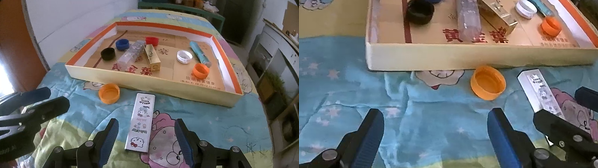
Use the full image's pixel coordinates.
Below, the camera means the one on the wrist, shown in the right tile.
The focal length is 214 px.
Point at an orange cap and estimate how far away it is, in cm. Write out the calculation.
Position in the image: (487, 83)
Edge pixels: (472, 75), (504, 91)
Span in pixels = √((504 − 472)² + (91 − 75)²) = 36 px
Real span ≈ 3.1 cm
Distance = focal length × real span / span in pixels = 214 × 3.1 / 36 = 18.4 cm
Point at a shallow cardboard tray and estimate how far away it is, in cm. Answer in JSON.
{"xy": [473, 58], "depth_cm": 18.1}
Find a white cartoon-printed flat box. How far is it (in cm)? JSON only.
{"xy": [541, 90], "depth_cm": 18.1}
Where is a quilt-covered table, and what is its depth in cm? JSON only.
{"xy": [328, 113], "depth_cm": 13.9}
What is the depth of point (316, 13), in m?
0.204
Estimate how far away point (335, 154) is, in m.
0.071
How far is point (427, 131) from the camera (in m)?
0.147
